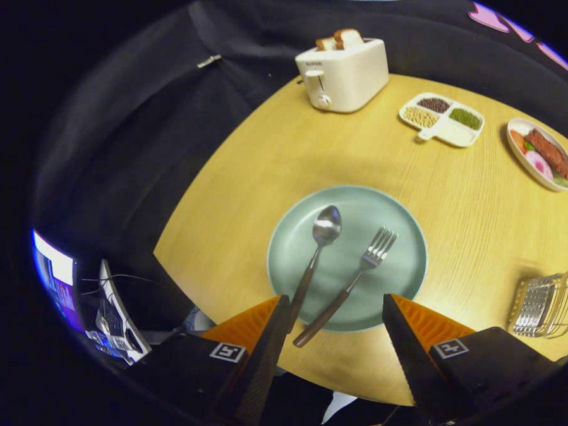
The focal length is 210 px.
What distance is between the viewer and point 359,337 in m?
0.20

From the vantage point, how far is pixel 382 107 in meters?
0.37

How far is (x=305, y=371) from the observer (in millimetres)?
207

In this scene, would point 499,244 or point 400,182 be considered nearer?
point 499,244

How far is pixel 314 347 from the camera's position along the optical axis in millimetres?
220

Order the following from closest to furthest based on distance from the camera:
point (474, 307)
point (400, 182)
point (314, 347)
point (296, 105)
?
point (474, 307) < point (314, 347) < point (400, 182) < point (296, 105)

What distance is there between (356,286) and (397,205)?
131 mm

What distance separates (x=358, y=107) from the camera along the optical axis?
37.7 centimetres

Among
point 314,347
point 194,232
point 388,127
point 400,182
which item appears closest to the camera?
point 314,347

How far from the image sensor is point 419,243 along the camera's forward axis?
20.7cm

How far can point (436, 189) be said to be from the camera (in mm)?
239

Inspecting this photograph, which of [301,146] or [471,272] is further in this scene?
[301,146]

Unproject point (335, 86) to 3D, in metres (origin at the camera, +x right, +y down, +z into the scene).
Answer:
(0.081, -0.284, 0.325)

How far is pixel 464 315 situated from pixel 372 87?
0.53 m

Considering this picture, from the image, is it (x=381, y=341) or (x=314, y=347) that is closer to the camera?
(x=381, y=341)

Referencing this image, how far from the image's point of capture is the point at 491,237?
16.9 cm

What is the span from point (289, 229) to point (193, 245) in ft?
0.76

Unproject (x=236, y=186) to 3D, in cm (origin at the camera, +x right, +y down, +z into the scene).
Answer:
(-10.0, -6.1, 42.1)

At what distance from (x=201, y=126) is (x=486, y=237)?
96.0 cm

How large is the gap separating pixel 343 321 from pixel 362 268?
82 mm

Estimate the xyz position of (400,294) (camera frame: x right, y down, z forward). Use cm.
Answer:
(13.2, 11.2, 19.9)

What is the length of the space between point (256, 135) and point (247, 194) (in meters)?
0.20

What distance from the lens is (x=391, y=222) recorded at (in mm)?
244
